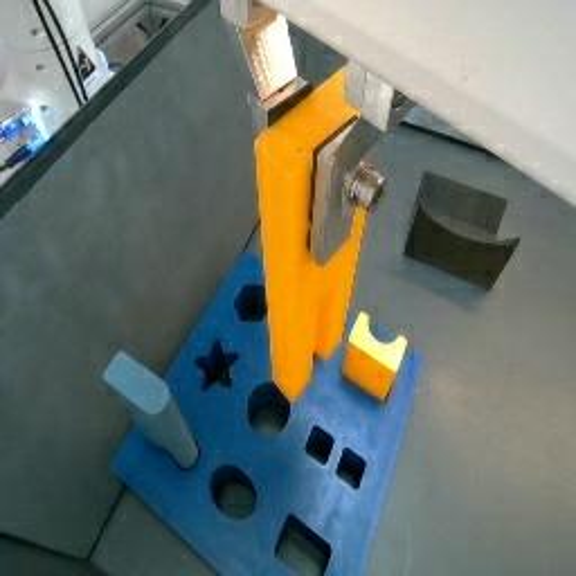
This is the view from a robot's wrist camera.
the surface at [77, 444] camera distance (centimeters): 33.4
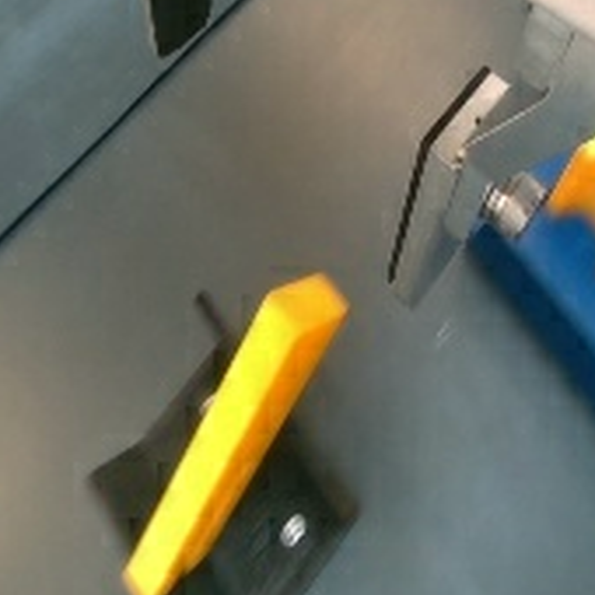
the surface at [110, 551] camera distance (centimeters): 34.4
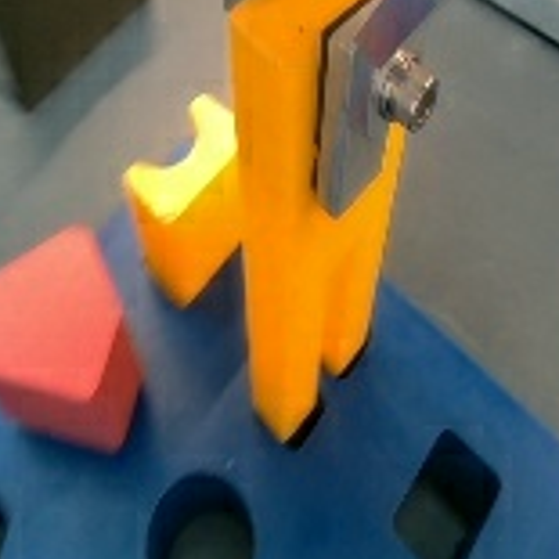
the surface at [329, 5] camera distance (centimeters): 12.2
